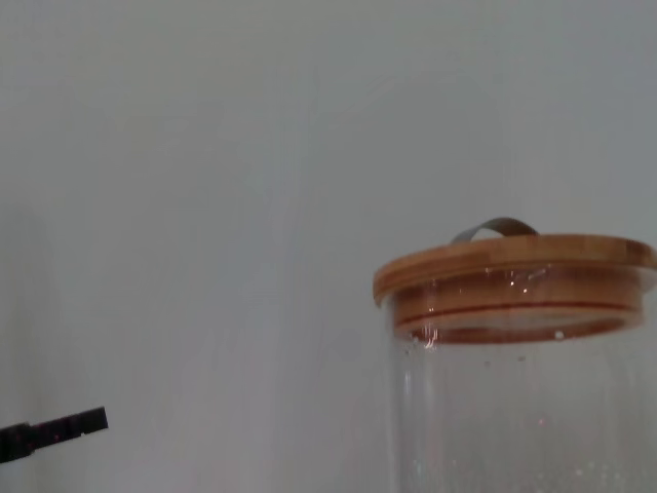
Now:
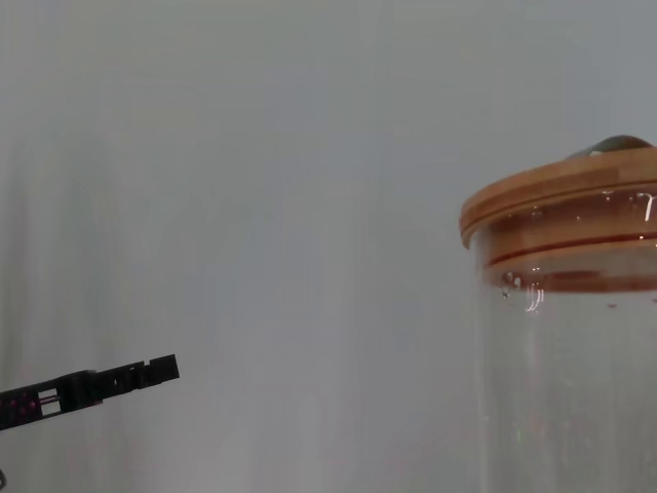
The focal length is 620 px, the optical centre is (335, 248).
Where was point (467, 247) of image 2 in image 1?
[379, 307]
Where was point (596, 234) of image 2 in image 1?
[476, 304]
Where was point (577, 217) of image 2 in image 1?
[460, 290]
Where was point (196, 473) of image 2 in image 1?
out of view
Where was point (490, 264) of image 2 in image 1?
[396, 325]
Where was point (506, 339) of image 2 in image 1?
[410, 389]
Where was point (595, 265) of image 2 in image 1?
[478, 328]
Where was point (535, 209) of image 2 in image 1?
[429, 282]
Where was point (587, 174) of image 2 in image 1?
[467, 256]
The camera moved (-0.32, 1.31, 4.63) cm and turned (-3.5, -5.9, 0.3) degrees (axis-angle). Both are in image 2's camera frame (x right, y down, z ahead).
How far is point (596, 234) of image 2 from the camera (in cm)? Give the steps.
In image 1: (476, 304)
Lens distortion: small
Without the rotation = (476, 304) rotated by (3.5, 5.9, -0.3) degrees = (545, 266)
Shift in x = 545 − 596 = -51 px
Pixels from centre = 545 − 335 = 210 px
Depth = (focal length × move right − pixels from centre × move ahead) ÷ shift = (620 × (-0.32) − 210 × 4.63) ÷ (-51) = (-198.4 − 972.3) ÷ (-51) = -1170.7 ÷ (-51) = 23.0 cm
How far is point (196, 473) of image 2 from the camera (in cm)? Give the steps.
In image 1: out of view, so can't triangulate
Depth by eye ≈ 41.5 cm
